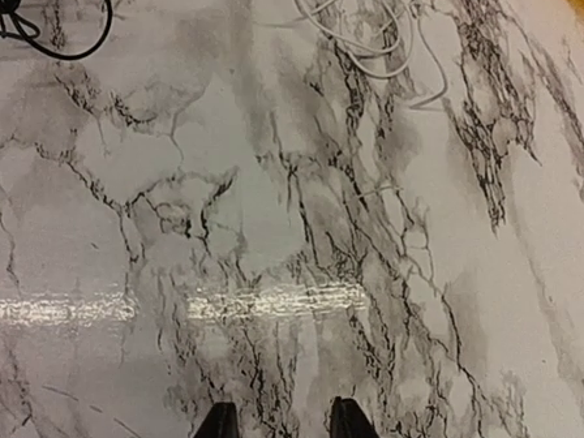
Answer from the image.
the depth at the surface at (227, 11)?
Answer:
191 mm
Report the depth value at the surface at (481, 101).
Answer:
225 mm
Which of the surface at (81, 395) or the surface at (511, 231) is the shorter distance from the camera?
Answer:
the surface at (81, 395)
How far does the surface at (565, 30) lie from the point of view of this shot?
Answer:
265 mm
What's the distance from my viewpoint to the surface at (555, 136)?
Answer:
239 mm
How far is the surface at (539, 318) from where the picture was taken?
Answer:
213 mm
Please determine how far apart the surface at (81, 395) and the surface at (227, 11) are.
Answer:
176 mm
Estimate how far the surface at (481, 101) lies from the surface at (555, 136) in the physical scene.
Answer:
61 mm
